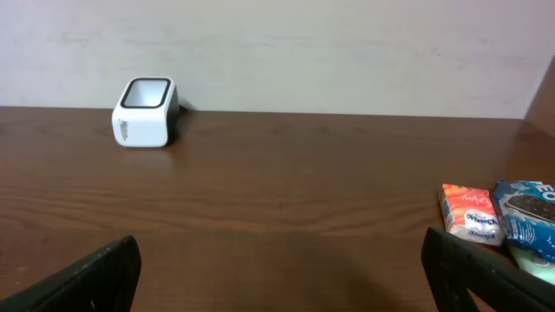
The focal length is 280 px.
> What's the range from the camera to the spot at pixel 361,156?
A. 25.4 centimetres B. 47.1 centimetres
B.
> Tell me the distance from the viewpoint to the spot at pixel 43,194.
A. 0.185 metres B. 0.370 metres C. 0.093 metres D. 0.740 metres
B.
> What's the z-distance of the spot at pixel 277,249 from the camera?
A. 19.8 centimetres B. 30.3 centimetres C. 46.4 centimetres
B.
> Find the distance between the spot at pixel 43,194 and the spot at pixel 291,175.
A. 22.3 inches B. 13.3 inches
B.
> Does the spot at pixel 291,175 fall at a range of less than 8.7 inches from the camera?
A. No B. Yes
A.
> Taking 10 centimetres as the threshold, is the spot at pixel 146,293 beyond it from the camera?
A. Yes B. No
A.
